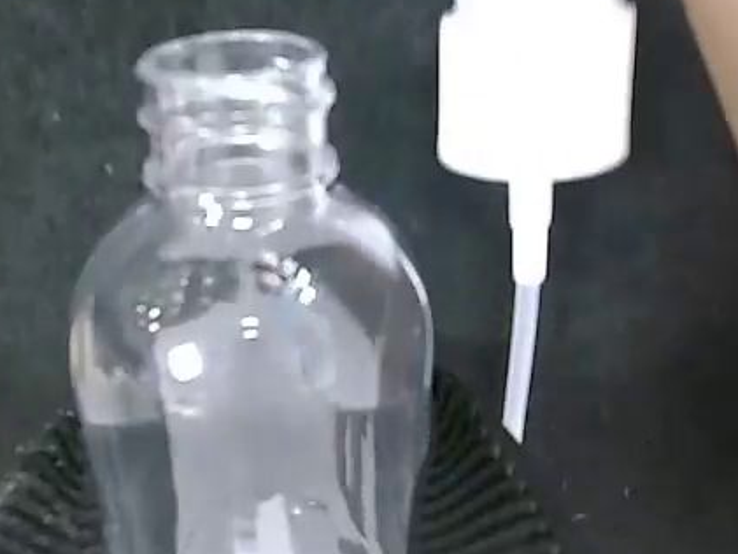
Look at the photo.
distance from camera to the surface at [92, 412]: 4 in.
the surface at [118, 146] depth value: 4 in.
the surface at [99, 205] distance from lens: 5 in.
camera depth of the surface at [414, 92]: 4 in.
